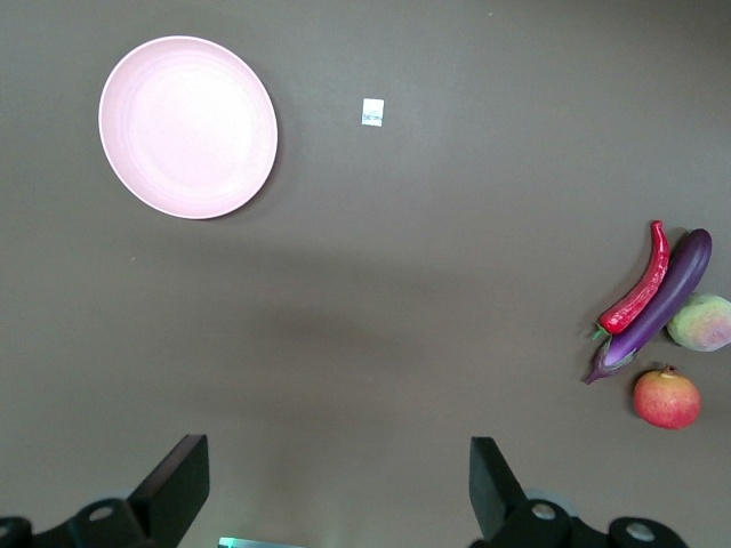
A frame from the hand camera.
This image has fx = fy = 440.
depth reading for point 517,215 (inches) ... 22.3
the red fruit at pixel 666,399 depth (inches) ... 22.9
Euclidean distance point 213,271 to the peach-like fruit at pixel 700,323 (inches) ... 24.7
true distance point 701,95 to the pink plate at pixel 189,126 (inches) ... 24.6
